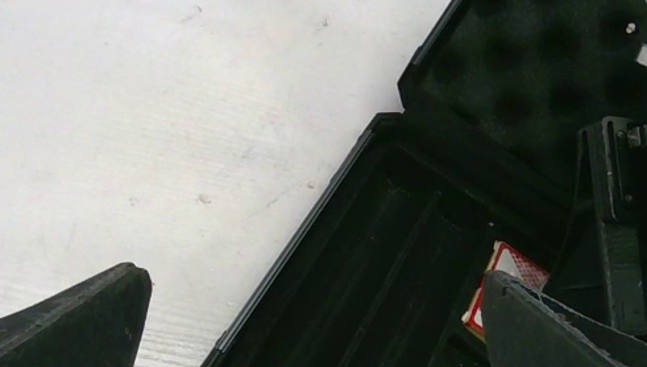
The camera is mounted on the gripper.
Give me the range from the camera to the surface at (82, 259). The surface at (82, 259) sits about 12.4 inches away.
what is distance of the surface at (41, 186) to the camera Maybe 12.9 inches.
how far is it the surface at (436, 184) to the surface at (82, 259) Straight line: 8.6 inches.
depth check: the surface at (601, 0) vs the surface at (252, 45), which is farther Looks like the surface at (252, 45).
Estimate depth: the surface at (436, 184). Roughly 14.5 inches.
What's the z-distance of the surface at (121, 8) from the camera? The depth is 15.9 inches.
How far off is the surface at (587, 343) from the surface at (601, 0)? 11.8 inches or so.
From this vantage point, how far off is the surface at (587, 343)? It's roughly 3.5 inches from the lens.
